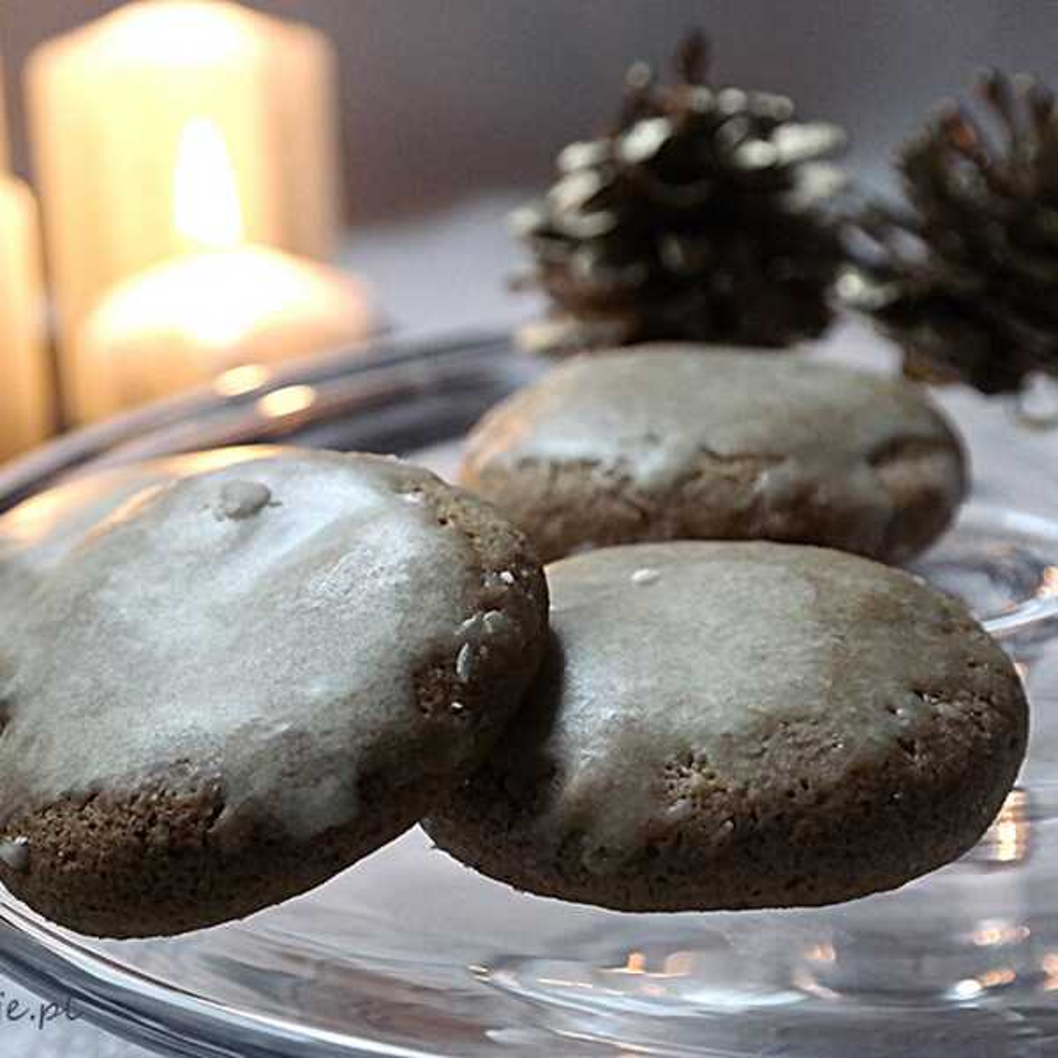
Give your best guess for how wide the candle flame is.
Roughly 1.2 centimetres.
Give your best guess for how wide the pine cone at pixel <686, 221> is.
Roughly 5.4 centimetres.
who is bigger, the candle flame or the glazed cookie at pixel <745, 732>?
The glazed cookie comes out bigger.
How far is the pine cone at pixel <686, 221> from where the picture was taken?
Close to 51.5 centimetres.
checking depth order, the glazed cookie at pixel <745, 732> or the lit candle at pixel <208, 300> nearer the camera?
The glazed cookie sits closer.
